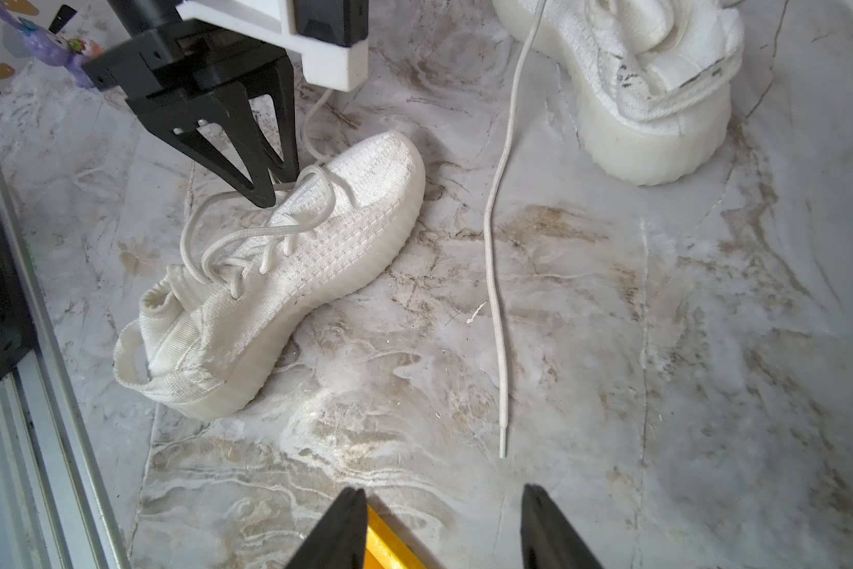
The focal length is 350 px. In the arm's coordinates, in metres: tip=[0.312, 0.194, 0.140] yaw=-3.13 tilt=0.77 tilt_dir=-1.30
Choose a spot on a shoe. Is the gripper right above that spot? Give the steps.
Shoe: at (222, 312)
Going straight down, the gripper lands at: (492, 453)
Offset right in the image ≈ -0.150 m
Offset up in the image ≈ 0.074 m
Image right, in the arm's axes = (cos(yaw), sin(yaw)) = (cos(-3.13), sin(-3.13)) = (-1.000, -0.012)
Image up, in the arm's axes = (-sin(yaw), cos(yaw)) = (0.012, -1.000)
Move = offset right × image right + offset up × image up = -0.150 × (-1.000, -0.012) + 0.074 × (0.012, -1.000) = (0.151, -0.072) m
Target = tip + move = (0.312, 0.194) + (0.151, -0.072) = (0.463, 0.122) m
Length of the move = √(0.151² + (-0.072)²) = 0.167 m
Lined up (within 0.02 m)? 0.167 ≥ 0.02, so no
